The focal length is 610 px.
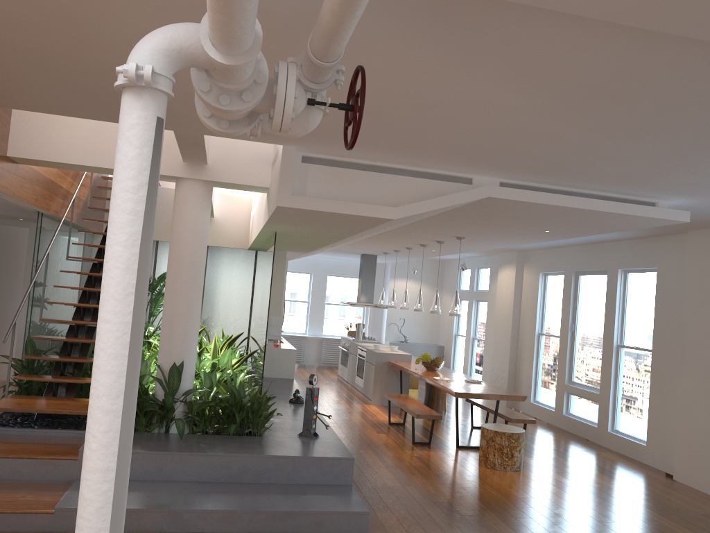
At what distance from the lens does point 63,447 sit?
15.6 ft

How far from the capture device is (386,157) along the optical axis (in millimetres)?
4517

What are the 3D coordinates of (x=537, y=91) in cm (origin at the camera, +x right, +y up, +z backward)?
(86, 83, -292)

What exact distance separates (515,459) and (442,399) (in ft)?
10.8

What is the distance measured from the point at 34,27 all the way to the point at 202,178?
9.01 feet

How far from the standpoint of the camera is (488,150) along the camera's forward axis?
161 inches

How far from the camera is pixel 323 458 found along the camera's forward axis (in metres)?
4.92

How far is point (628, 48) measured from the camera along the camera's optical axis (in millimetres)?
2367

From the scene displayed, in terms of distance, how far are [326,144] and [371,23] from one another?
1946mm

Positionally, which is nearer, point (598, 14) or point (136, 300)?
point (136, 300)

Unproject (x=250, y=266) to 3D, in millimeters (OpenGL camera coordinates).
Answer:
(-1660, -6, -9782)

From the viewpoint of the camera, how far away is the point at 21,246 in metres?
9.21

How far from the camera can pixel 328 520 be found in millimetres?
4322

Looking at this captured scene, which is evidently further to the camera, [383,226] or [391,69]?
[383,226]

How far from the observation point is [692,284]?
6.65m

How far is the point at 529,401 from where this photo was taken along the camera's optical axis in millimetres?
10075

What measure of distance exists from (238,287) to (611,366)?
5567mm

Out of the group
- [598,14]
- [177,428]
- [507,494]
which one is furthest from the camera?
[507,494]

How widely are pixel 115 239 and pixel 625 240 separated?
7.77 m

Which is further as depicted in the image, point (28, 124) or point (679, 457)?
point (679, 457)

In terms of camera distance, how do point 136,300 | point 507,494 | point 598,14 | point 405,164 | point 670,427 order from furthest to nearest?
point 670,427, point 507,494, point 405,164, point 598,14, point 136,300

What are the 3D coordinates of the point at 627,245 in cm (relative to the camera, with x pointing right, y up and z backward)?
(354, 27, -799)

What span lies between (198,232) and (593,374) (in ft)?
19.5
